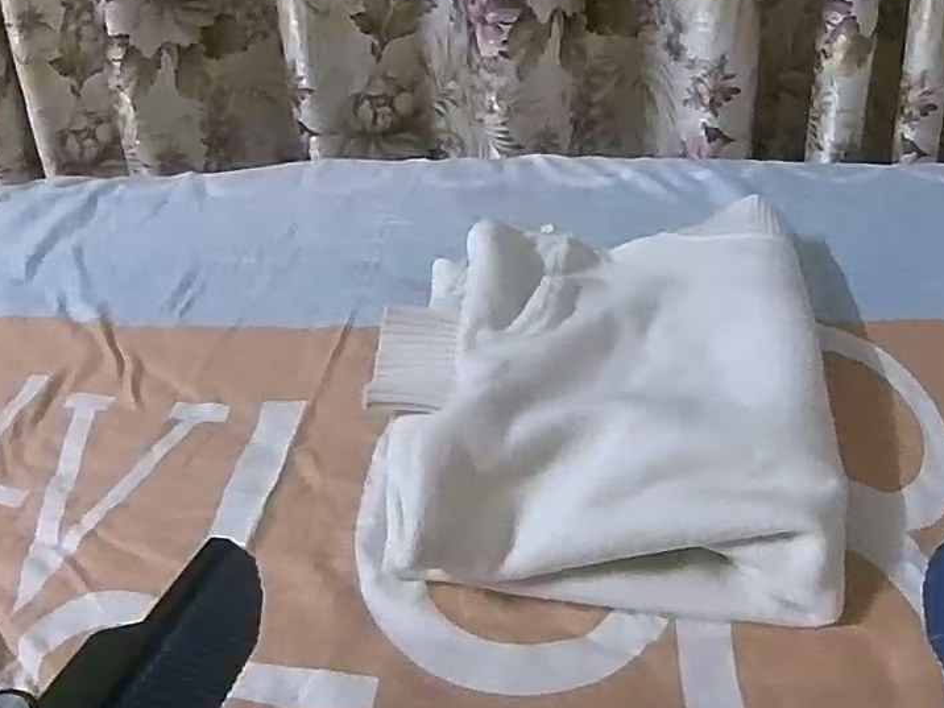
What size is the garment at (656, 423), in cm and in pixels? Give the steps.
Actual size: about 18.9 cm
Endpoints: (384, 450), (831, 406)
Apparent size = sqrt((831 - 384)^2 + (450 - 406)^2) = 449 px
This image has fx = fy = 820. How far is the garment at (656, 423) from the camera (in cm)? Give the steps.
Distance from the camera = focal length * actual size / apparent size = 820 * 18.9 / 449 = 34.5 cm
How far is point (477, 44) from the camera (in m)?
0.770
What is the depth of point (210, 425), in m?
0.402
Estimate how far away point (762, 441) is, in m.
0.319
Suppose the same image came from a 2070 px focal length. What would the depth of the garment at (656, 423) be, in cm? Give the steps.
Distance from the camera = focal length * actual size / apparent size = 2070 * 18.9 / 449 = 87.1 cm
